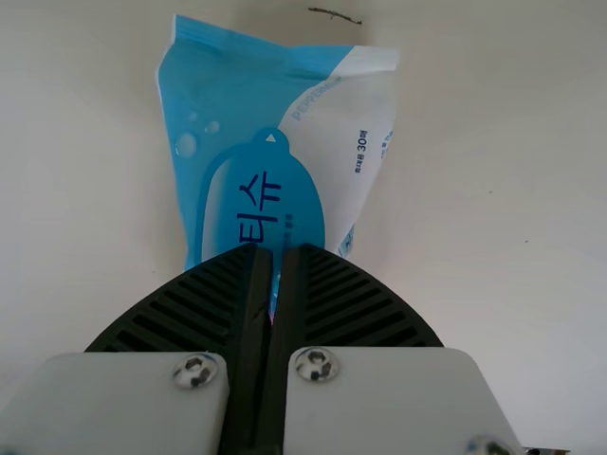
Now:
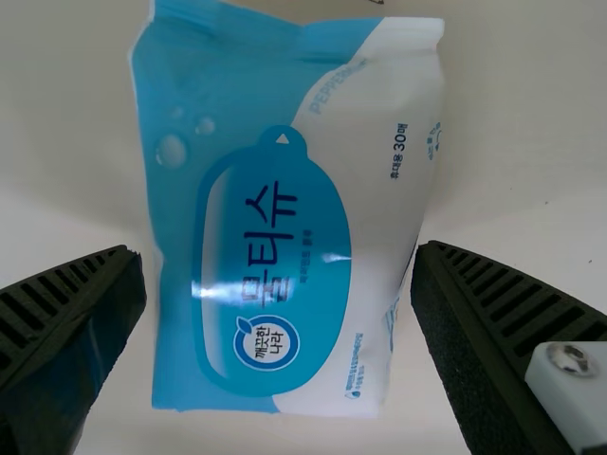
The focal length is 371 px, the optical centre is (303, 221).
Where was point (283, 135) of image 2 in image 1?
[271, 135]
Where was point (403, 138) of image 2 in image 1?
[364, 142]
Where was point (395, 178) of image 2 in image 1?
[358, 173]
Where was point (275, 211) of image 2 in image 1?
[263, 197]
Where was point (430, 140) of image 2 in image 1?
[384, 145]
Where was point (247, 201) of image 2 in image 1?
[240, 187]
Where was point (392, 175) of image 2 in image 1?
[356, 170]
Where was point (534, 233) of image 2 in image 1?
[484, 219]
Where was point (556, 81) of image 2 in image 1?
[503, 93]
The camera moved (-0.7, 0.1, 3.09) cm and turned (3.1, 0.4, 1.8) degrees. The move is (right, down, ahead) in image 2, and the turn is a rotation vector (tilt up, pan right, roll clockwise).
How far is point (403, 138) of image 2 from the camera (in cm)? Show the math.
Match in image 1: (364, 142)
Lens distortion: small
With the camera's turn undone = (364, 142) rotated by (-3.1, -0.4, -1.8) degrees = (359, 161)
Disparity in x = 359 − 403 = -44 px
Pixels from centre = 359 − 303 = 56 px
Depth = (focal length × move right − pixels from centre × move ahead) ÷ disparity = (371 × (-0.7) − 56 × 3.09) ÷ (-44) = (-259.7 − 173.04) ÷ (-44) = -432.74 ÷ (-44) = 9.8 cm
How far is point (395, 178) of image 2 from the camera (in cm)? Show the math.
Match in image 1: (358, 173)
Lens distortion: small
With the camera's turn undone = (358, 173) rotated by (-3.1, -0.4, -1.8) degrees = (354, 192)
Disparity in x = 354 − 395 = -41 px
Pixels from centre = 354 − 303 = 51 px
Depth = (focal length × move right − pixels from centre × move ahead) ÷ disparity = (371 × (-0.7) − 51 × 3.09) ÷ (-41) = (-259.7 − 157.59) ÷ (-41) = -417.29 ÷ (-41) = 10.2 cm
